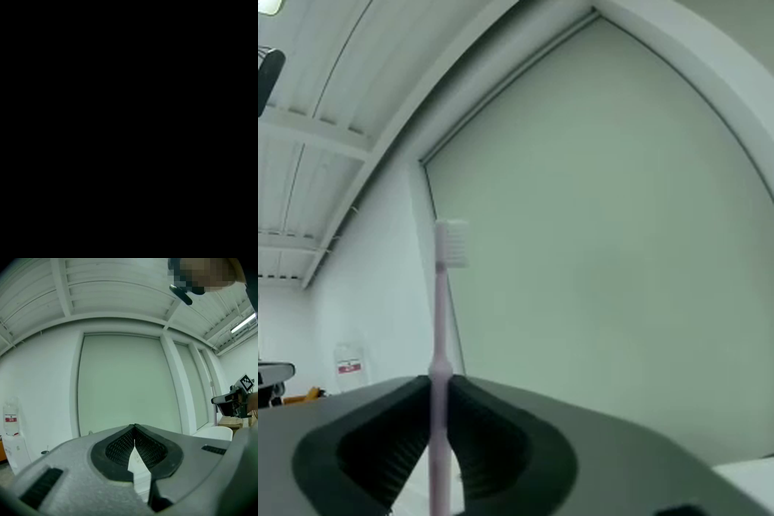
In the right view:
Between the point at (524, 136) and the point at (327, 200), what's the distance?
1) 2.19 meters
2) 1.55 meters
1

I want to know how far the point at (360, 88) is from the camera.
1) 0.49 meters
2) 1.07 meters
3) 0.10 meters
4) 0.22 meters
2

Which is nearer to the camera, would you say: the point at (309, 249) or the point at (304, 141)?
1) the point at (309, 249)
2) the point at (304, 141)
2

